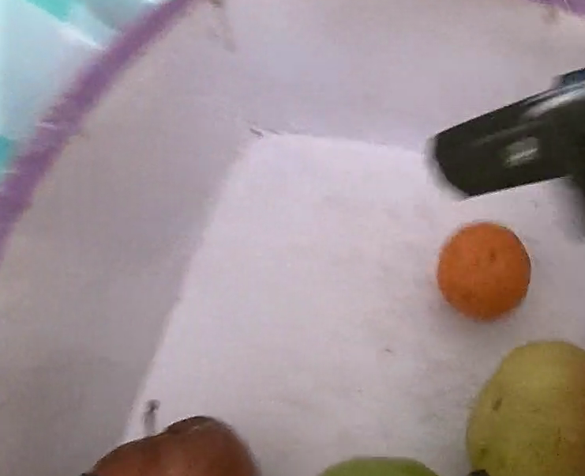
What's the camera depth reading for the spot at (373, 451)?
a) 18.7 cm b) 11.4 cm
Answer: a
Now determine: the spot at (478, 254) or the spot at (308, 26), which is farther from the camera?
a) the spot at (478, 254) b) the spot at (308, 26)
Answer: b
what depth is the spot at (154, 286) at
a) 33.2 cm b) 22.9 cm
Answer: b
